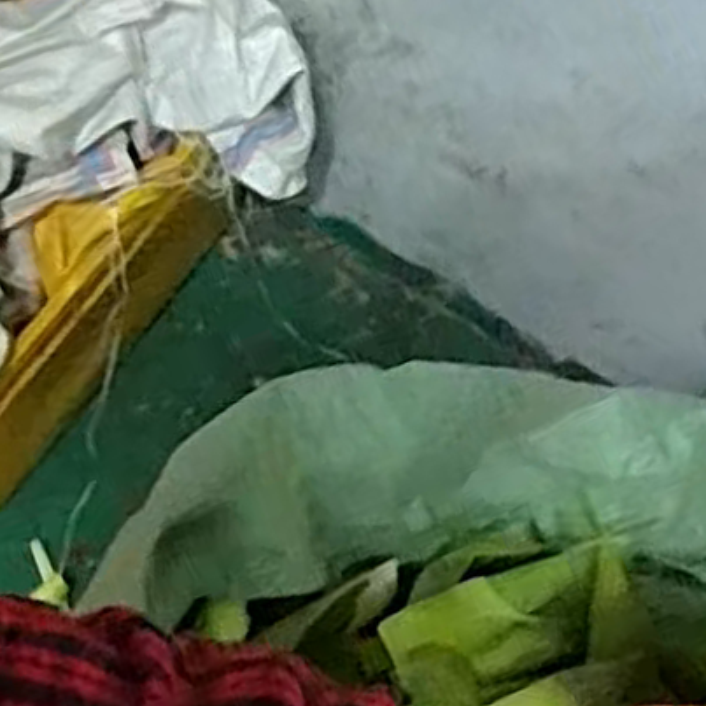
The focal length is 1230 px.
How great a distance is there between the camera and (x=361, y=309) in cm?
155.5

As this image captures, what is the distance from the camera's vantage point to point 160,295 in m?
1.53

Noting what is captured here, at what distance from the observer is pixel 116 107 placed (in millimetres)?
1299

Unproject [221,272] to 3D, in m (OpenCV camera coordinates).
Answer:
(-0.171, -0.105, 1.599)

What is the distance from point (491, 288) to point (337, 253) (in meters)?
0.25

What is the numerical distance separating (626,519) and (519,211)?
61.3 cm

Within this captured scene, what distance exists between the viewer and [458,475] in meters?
0.86

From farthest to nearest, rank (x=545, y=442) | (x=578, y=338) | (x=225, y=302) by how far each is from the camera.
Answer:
(x=225, y=302) > (x=578, y=338) > (x=545, y=442)

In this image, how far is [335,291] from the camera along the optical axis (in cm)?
155.9

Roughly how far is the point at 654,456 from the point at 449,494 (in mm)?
140

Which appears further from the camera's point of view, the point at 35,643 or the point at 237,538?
the point at 237,538

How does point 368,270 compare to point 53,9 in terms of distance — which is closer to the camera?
point 53,9

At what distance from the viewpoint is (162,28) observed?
4.220ft

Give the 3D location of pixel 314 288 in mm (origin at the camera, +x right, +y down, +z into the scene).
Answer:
(-51, -85, 1616)

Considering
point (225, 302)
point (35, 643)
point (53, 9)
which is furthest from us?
point (225, 302)

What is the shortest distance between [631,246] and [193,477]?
62.9 cm

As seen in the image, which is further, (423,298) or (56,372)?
(423,298)

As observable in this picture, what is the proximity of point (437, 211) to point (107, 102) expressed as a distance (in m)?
0.40

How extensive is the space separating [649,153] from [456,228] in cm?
28.8

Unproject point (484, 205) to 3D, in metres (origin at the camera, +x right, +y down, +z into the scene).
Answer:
(0.146, -0.165, 1.405)

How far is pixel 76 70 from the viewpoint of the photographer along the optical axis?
129.1 centimetres

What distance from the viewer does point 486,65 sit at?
124.2cm

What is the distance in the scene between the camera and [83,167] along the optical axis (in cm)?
128.6
